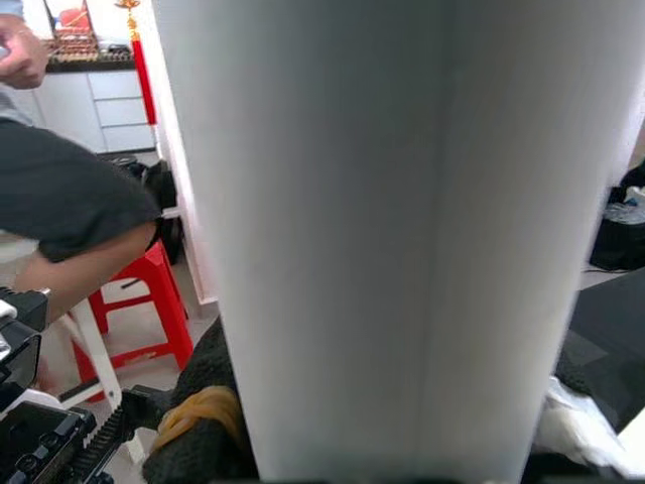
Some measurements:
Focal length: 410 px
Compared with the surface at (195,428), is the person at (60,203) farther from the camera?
yes
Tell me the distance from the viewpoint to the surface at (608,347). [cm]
34.5
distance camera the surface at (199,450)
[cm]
6.6
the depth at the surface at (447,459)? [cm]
6.2
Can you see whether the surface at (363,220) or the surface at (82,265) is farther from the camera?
surface at (82,265)
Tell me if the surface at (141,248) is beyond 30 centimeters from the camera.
yes
